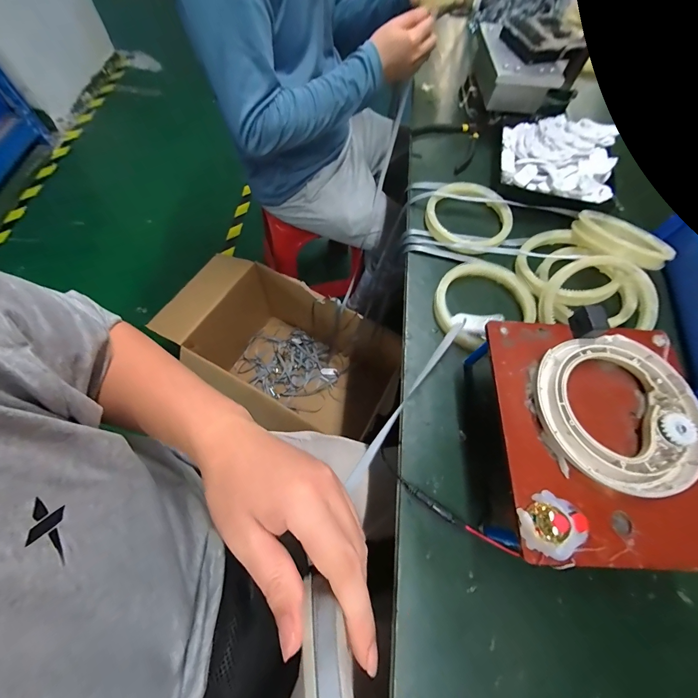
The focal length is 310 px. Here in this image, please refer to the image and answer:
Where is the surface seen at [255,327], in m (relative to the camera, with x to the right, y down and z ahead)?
(-0.329, -0.077, 1.102)

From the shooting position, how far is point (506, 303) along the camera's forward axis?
0.435 m

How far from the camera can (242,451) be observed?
8.98 inches

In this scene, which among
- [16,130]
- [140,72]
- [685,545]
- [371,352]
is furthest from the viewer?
[140,72]

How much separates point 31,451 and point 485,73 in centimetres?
79.1

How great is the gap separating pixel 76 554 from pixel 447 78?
120.2 centimetres

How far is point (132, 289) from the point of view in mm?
1584

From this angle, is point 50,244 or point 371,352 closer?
point 371,352

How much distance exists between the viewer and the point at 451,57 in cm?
82.8

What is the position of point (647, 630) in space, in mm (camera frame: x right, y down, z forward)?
(270, 255, 282)

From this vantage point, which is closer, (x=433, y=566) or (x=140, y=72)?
(x=433, y=566)

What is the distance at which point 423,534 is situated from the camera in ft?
0.990

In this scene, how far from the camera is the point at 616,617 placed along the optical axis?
287 mm

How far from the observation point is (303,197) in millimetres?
747

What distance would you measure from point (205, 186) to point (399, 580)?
1755 millimetres

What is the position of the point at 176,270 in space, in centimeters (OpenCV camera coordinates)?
(-91.6, -41.5, 165.6)

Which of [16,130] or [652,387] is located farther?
[16,130]

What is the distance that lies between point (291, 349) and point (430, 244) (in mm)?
797

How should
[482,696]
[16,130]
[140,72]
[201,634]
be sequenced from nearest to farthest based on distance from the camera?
[482,696] < [201,634] < [16,130] < [140,72]

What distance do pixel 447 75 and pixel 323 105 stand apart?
1.815 feet

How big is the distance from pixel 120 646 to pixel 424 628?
23.3 cm

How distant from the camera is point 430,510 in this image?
309mm

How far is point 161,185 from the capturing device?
1481 millimetres
